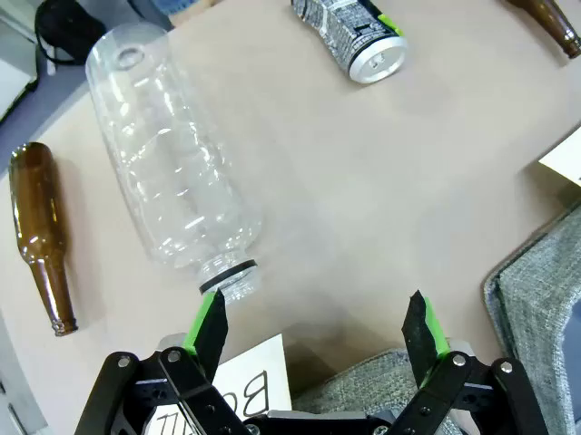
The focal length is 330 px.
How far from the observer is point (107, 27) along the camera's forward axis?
4.197 ft

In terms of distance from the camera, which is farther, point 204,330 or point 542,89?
point 542,89

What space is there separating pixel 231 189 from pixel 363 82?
0.439 feet

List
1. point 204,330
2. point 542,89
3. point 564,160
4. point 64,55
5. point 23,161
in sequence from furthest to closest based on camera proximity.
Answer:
1. point 64,55
2. point 23,161
3. point 542,89
4. point 564,160
5. point 204,330

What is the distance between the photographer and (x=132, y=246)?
268mm

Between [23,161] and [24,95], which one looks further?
[24,95]

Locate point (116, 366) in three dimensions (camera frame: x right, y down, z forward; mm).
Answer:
(-55, 45, 87)

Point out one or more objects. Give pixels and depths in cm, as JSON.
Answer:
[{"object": "dark can", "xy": [349, 36], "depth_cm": 20.6}]

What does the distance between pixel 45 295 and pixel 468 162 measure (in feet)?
1.252

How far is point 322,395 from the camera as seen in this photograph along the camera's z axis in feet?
0.662

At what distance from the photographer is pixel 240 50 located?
0.269m

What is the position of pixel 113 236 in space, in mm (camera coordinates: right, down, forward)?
(-163, 12, 273)

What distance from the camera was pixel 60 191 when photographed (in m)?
0.290

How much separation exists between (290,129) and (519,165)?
19.2cm

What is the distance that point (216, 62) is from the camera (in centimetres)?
27.1

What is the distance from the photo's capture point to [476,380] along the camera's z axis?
3.37 inches

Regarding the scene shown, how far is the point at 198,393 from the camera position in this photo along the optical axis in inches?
3.13

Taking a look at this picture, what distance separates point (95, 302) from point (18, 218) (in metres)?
0.113
